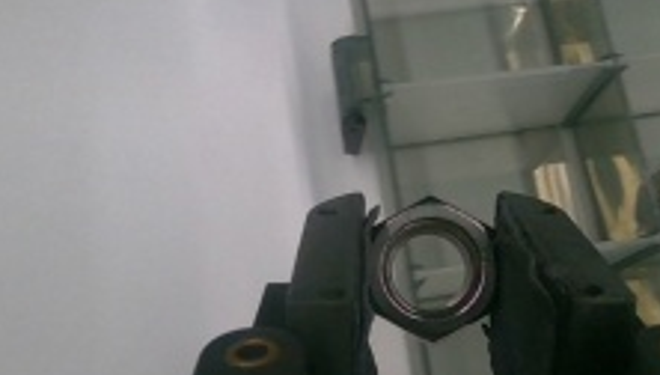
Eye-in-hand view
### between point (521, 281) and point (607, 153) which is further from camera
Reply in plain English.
Comparing how far point (521, 281) and point (607, 153) are from the camera, the farther is point (607, 153).

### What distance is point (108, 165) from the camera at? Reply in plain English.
Point (108, 165) lies at roughly 20.5cm from the camera.

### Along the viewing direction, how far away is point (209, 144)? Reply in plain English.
From the lens, point (209, 144) is about 20.7cm away.

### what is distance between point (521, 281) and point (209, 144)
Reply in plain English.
distance from point (521, 281) to point (209, 144) is roughly 14.2cm

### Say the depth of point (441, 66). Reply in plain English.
The depth of point (441, 66) is 21.3cm.

